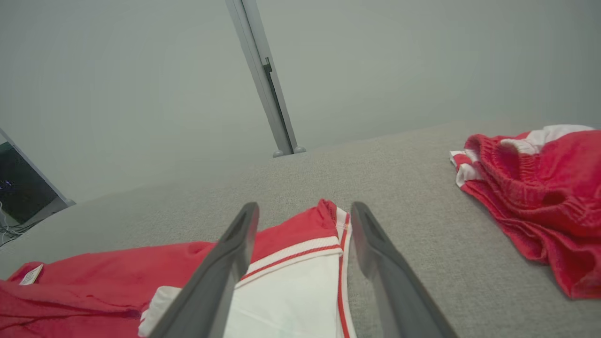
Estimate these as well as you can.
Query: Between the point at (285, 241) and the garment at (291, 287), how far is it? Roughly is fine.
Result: roughly 4 cm
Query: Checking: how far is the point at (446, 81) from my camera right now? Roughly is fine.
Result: roughly 61 cm
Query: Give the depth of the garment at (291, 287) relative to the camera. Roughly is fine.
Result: roughly 17 cm
